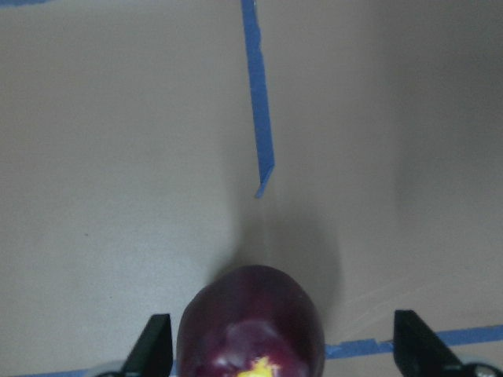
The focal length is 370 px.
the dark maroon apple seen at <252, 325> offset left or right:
12 millimetres left
